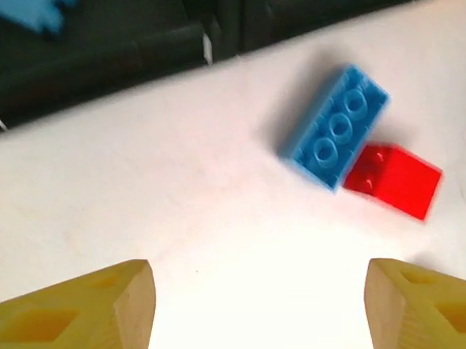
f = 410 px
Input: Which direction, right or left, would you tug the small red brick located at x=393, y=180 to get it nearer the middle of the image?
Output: left
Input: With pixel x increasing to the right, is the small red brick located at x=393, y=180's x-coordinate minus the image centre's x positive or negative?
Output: positive
